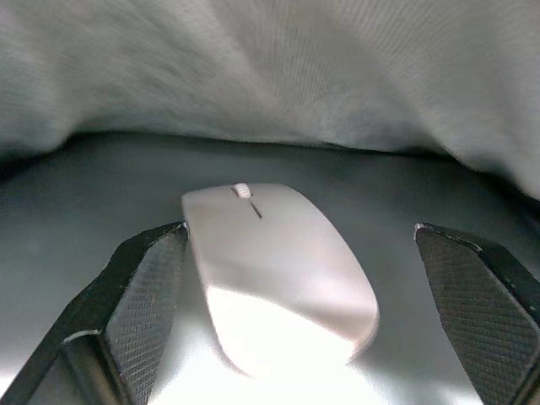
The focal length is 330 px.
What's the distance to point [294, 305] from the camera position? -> about 4.0 inches
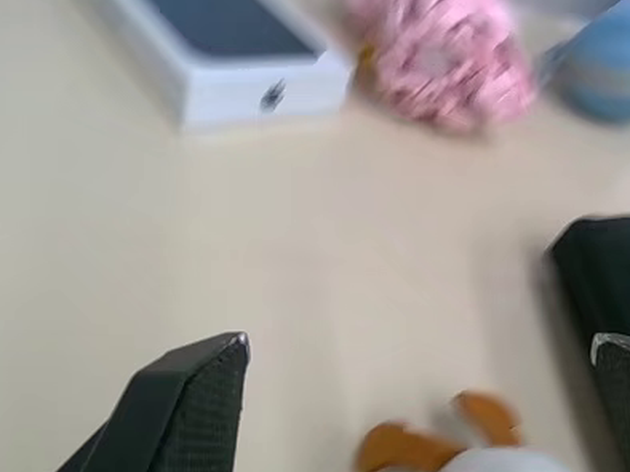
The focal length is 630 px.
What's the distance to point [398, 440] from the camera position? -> about 6.9 inches
